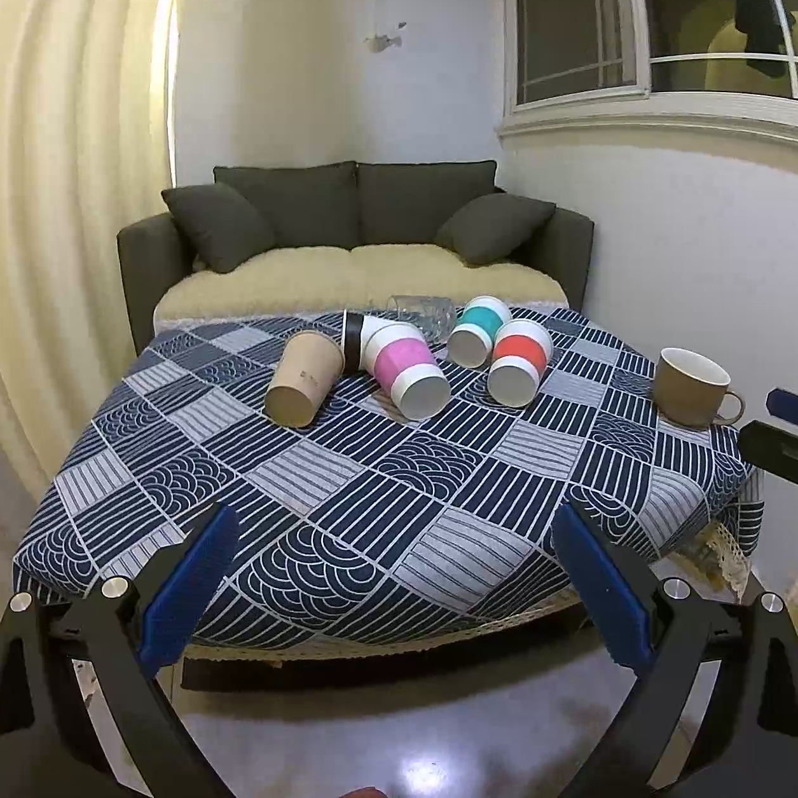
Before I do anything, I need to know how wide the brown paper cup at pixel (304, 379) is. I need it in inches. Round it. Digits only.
2
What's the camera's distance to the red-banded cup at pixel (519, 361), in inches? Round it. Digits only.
15
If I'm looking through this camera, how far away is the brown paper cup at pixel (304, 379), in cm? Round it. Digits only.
36
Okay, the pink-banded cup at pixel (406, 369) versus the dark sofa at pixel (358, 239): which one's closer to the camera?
pink-banded cup
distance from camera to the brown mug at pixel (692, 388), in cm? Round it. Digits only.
35
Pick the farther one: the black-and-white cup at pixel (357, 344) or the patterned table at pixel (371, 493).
black-and-white cup
